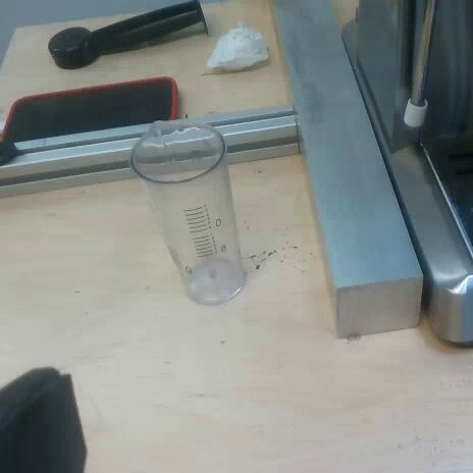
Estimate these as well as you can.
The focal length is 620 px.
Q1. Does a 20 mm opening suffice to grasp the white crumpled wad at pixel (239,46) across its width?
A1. no

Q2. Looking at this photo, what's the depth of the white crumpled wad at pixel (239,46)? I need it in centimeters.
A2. 57.7 cm

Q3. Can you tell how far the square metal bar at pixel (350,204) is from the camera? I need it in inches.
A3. 15.3 in

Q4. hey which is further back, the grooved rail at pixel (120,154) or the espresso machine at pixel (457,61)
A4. the grooved rail

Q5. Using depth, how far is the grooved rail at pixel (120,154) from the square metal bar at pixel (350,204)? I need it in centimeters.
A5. 19.9 cm

